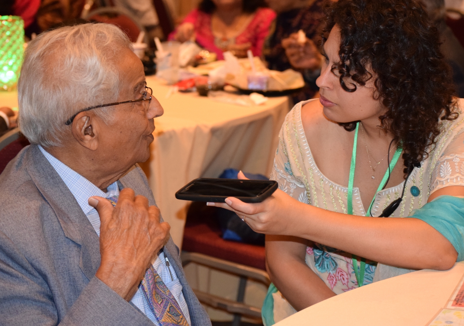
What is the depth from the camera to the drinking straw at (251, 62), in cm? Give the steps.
Opposite edges: (248, 49), (254, 72)
Real span across the line of sight ~ 15.1 cm
Span in pixels = sqrt((254 - 248)**2 + (72 - 49)**2) = 24 px
Focal length ~ 440 px
Depth = focal length * real span / span in pixels = 440 * 15.1 / 24 = 276.8 cm
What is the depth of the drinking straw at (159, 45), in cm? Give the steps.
Opposite edges: (155, 36), (161, 53)
Real span across the line of sight ~ 12.7 cm
Span in pixels = sqrt((161 - 155)**2 + (53 - 36)**2) = 18 px
Depth = focal length * real span / span in pixels = 440 * 12.7 / 18 = 310.4 cm
